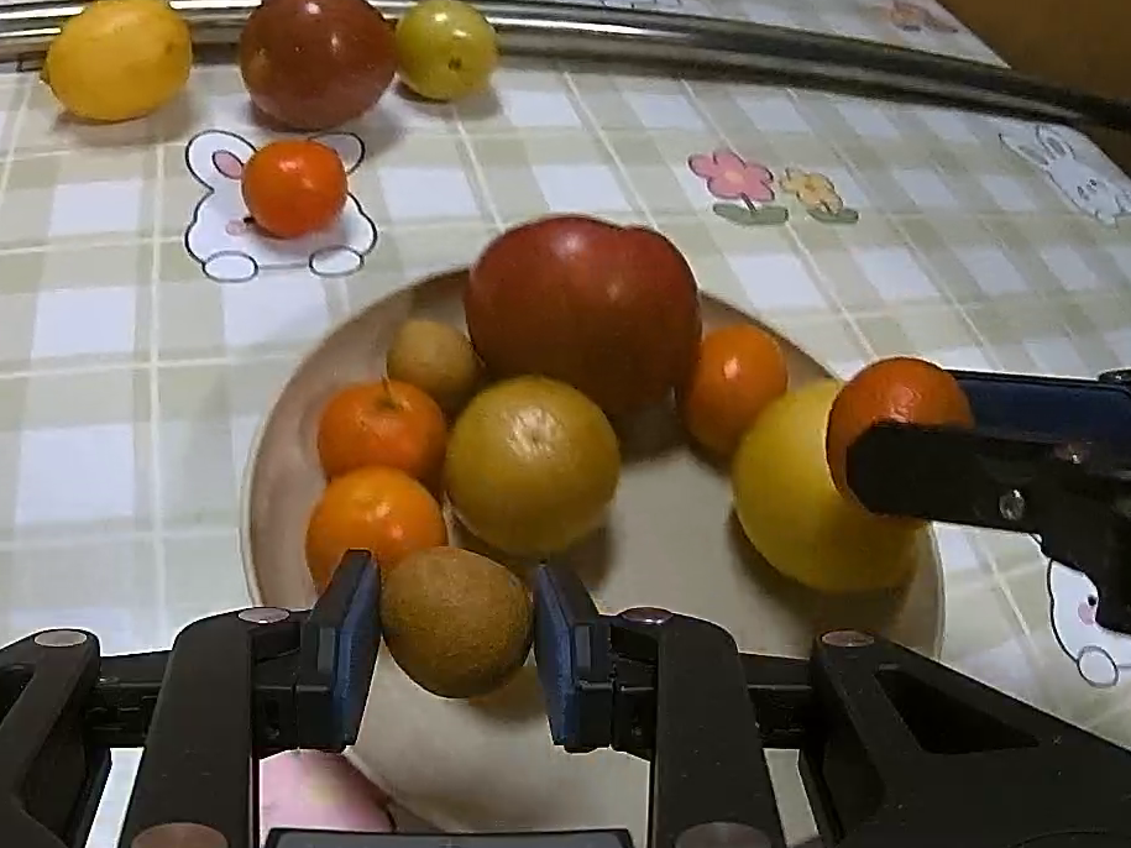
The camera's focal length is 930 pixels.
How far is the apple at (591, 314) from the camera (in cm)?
27.1
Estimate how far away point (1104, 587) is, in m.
0.11
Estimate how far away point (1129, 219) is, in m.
0.45
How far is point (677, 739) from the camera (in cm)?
7.8
